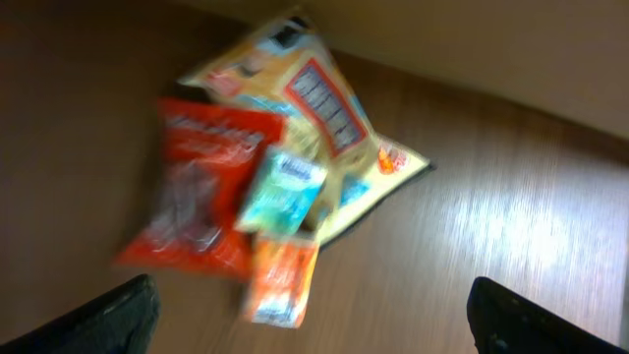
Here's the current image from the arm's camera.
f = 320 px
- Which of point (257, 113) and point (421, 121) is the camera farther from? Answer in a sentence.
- Checking point (257, 113) against point (421, 121), the farther from the camera turns out to be point (421, 121).
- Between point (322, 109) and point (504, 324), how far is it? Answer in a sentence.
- In the real scene, point (504, 324) and point (322, 109) are separated by 247 millimetres, point to point.
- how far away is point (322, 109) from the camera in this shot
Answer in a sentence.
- From the viewpoint of this photo, point (322, 109) is 301 millimetres away.
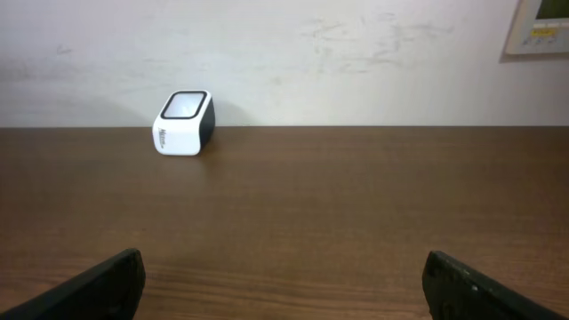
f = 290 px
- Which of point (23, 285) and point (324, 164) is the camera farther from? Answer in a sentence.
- Checking point (23, 285) against point (324, 164), the farther from the camera turns out to be point (324, 164).
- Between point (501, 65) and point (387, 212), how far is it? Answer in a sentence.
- In the real scene, point (387, 212) and point (501, 65) are separated by 394 millimetres, point to point.
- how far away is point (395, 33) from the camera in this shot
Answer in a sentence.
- From the viewpoint of this photo, point (395, 33) is 519 millimetres away.
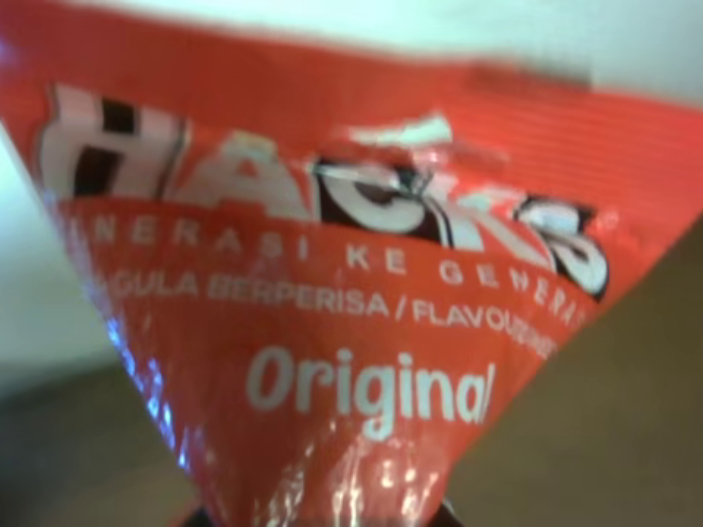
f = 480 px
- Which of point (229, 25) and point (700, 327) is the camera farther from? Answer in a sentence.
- Checking point (229, 25) against point (700, 327), the farther from the camera turns out to be point (700, 327).
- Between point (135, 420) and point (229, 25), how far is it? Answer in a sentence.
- In the real scene, point (229, 25) and point (135, 420) are separated by 250 millimetres, point to point.
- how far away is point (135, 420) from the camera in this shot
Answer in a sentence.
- From the viewpoint of this photo, point (135, 420) is 302 millimetres away.
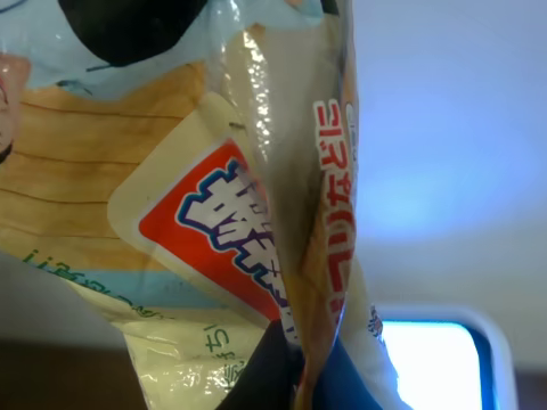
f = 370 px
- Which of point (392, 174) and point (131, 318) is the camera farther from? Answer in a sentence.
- Checking point (392, 174) against point (131, 318), the farther from the camera turns out to be point (392, 174).
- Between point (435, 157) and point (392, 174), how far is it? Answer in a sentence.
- In the real scene, point (392, 174) and point (435, 157) are separated by 25 millimetres, point to point.
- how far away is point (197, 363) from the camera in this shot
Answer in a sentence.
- From the viewpoint of this photo, point (197, 363) is 122 millimetres away.
